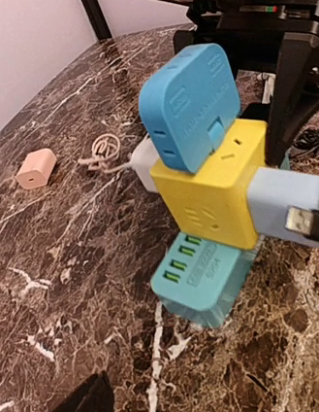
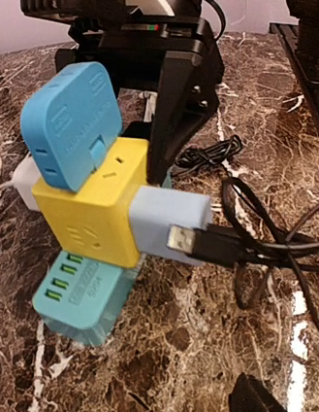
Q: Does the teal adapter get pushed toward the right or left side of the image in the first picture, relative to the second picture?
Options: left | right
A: right
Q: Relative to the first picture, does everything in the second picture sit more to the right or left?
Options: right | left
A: left
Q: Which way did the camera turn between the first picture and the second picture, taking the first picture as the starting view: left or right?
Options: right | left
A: right
